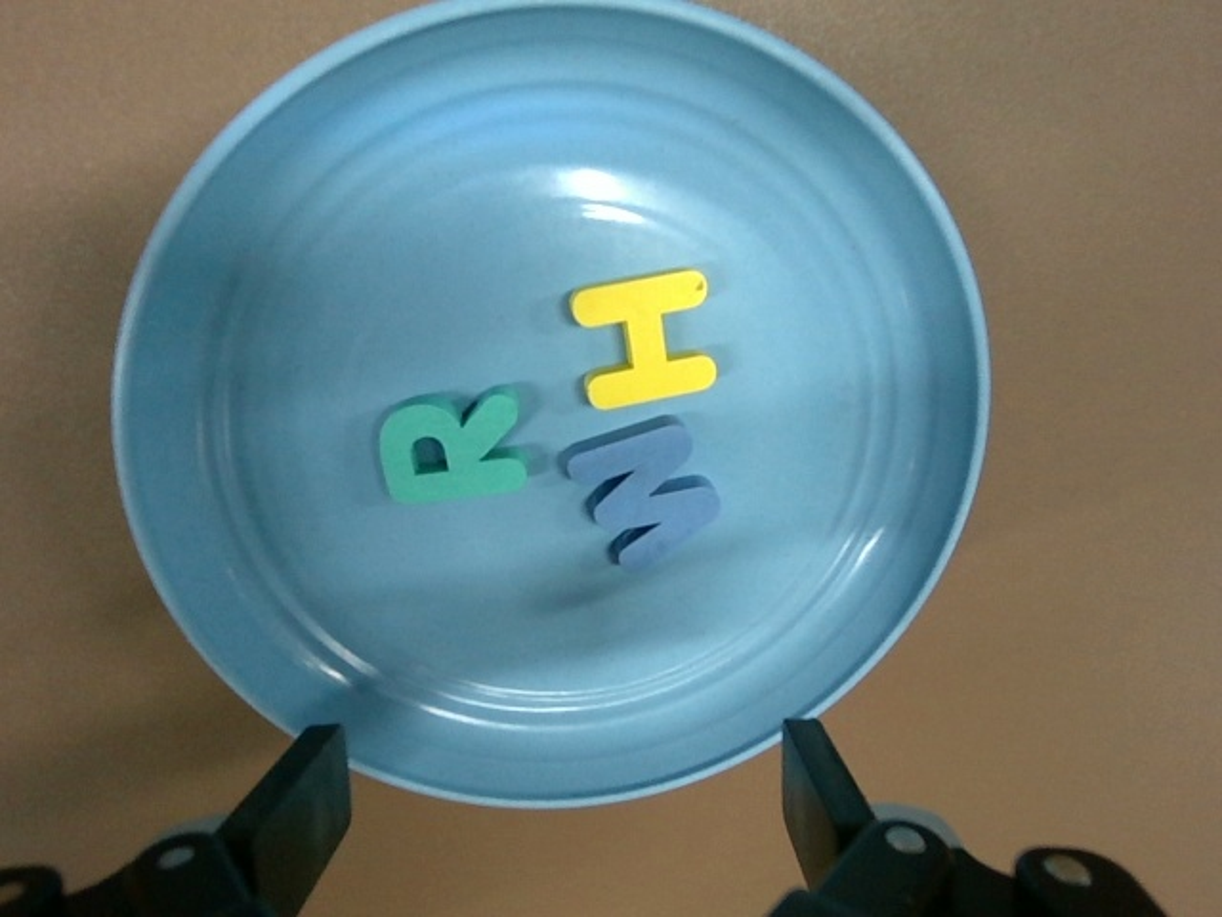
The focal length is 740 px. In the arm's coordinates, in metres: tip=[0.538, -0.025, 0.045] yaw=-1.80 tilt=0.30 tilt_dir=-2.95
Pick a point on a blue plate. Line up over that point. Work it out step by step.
Blue plate: at (379, 243)
Going straight down, the gripper lands at: (554, 614)
Gap right in the picture ≈ -0.035 m
Gap up in the picture ≈ 0.101 m
Picture right, in the arm's axes = (cos(yaw), sin(yaw)) = (cos(-1.80), sin(-1.80)) = (-0.227, -0.974)
Picture up, in the arm's axes = (-sin(yaw), cos(yaw)) = (0.974, -0.227)
Move = gap right · picture right + gap up · picture up = -0.035 · (-0.227, -0.974) + 0.101 · (0.974, -0.227) = (0.106, 0.011) m
Goal = tip + move = (0.538, -0.025) + (0.106, 0.011) = (0.644, -0.014) m
Distance to move = √(0.106² + 0.011²) = 0.107 m
Lined up to begin with (within 0.02 m)? 0.107 ≥ 0.02, so no
